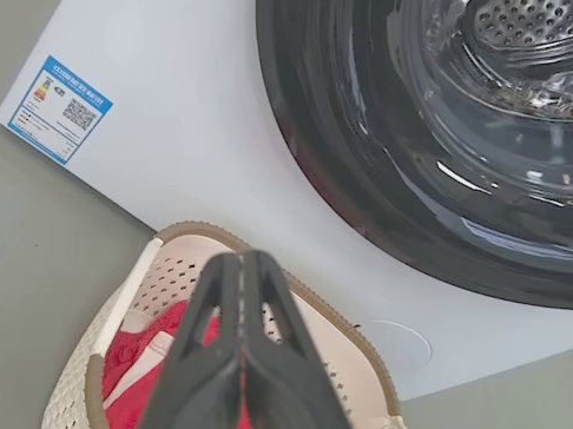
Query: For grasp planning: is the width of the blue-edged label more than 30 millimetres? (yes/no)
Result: yes
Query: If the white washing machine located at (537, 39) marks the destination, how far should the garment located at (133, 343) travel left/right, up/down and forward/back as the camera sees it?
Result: right by 321 millimetres, up by 256 millimetres, back by 103 millimetres
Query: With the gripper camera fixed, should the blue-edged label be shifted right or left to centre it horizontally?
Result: right
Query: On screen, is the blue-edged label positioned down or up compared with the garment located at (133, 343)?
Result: up
